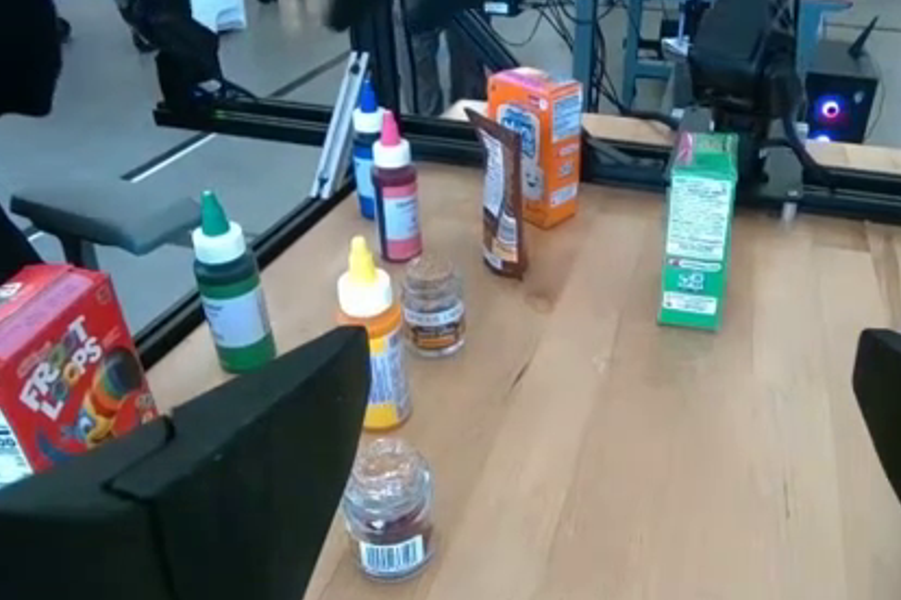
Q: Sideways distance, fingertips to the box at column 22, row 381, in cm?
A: left by 22.5 centimeters
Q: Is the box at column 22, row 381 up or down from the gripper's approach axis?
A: down
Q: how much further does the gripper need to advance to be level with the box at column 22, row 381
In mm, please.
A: 148 millimeters
